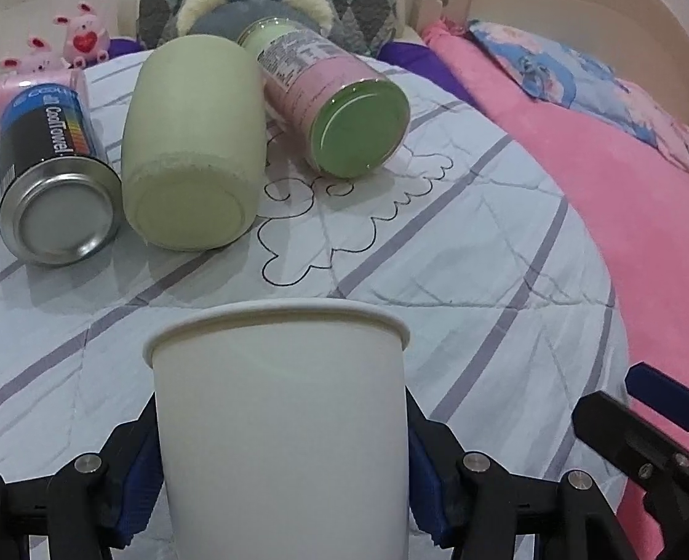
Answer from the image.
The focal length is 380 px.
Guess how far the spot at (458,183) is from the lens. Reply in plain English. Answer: 23.3 centimetres from the camera.
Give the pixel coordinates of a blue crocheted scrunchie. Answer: The camera can't see the blue crocheted scrunchie from here.
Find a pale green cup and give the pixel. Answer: (192,144)
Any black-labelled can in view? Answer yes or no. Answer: Yes
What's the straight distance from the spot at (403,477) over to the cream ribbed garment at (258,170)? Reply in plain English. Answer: The camera can't see the cream ribbed garment from here.
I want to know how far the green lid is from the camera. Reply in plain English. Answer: I'd say 17.1 centimetres.
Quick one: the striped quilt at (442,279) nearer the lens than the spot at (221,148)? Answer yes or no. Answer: No
